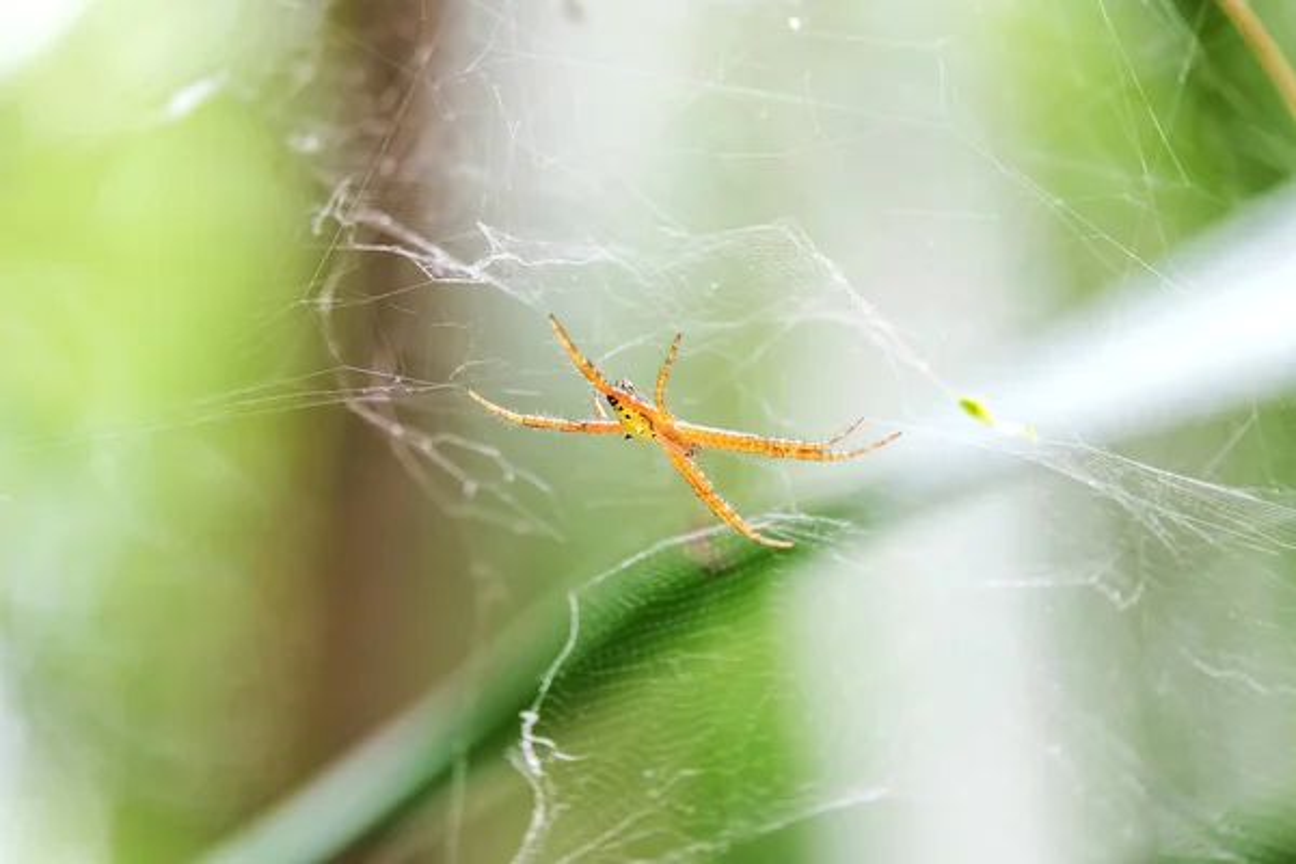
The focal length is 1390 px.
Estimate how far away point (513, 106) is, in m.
0.125
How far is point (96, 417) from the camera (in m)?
0.134
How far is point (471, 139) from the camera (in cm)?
12.7
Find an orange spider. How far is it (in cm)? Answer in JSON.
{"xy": [677, 433], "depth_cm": 10.0}
